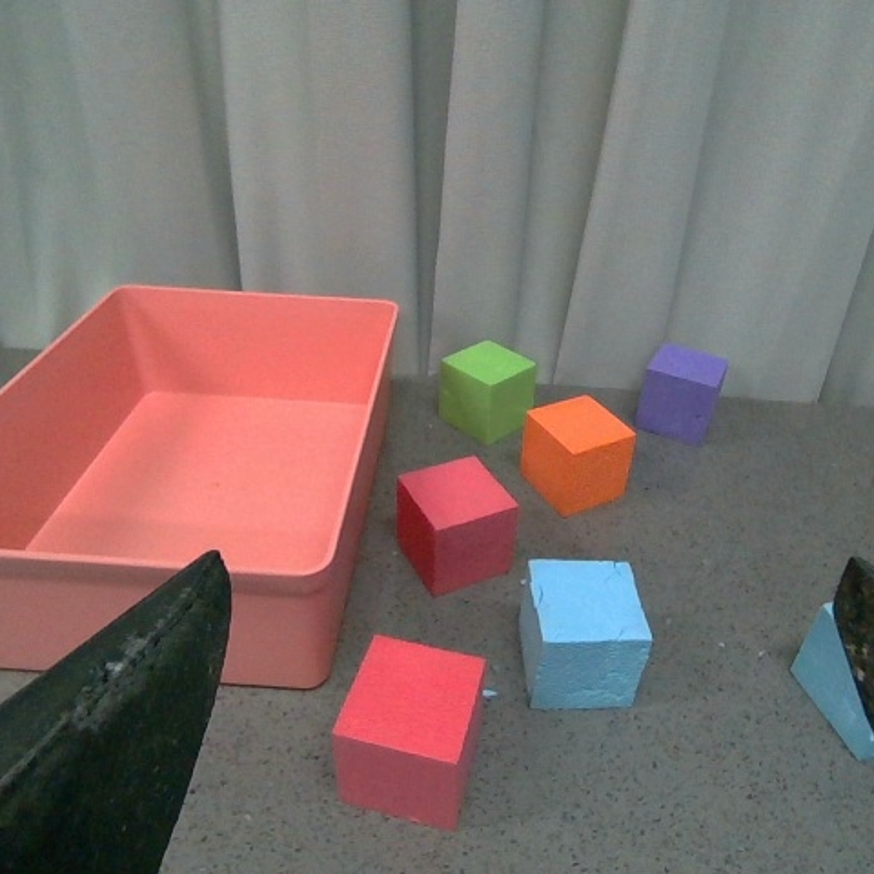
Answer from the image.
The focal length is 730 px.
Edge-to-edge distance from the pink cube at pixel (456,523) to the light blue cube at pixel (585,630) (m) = 0.051
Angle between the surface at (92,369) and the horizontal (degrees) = 87
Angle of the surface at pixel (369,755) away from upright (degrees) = 1
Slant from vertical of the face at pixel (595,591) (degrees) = 89
